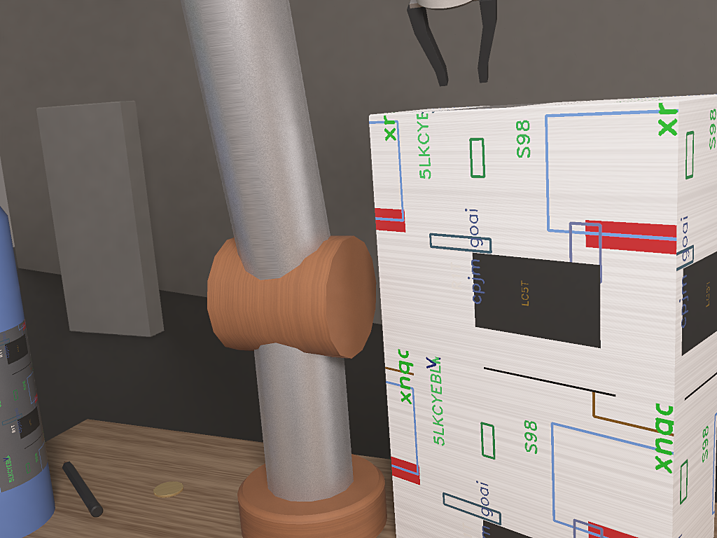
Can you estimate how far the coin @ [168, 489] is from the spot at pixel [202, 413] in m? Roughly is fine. 1.9
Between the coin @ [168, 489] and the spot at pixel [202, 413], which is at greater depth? spot at pixel [202, 413]
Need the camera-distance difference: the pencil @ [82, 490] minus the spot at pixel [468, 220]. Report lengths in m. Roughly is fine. 0.2
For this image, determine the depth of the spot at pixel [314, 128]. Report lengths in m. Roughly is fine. 3.4
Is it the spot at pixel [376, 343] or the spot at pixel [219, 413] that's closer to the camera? spot at pixel [219, 413]
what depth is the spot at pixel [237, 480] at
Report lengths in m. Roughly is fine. 0.7
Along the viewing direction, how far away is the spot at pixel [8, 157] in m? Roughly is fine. 5.0
